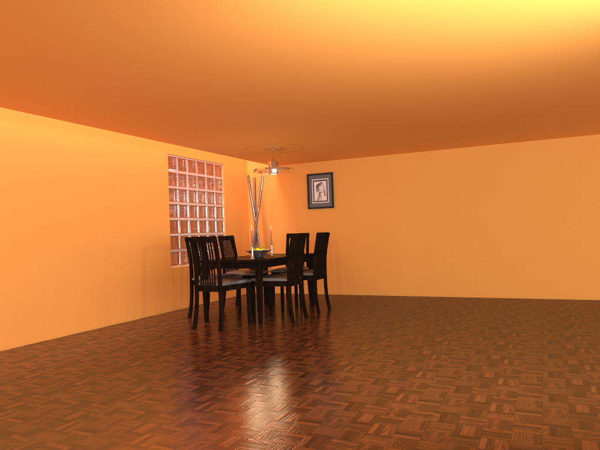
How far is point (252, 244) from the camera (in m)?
4.931
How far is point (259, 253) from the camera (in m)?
5.186
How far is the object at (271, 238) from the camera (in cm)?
547.8
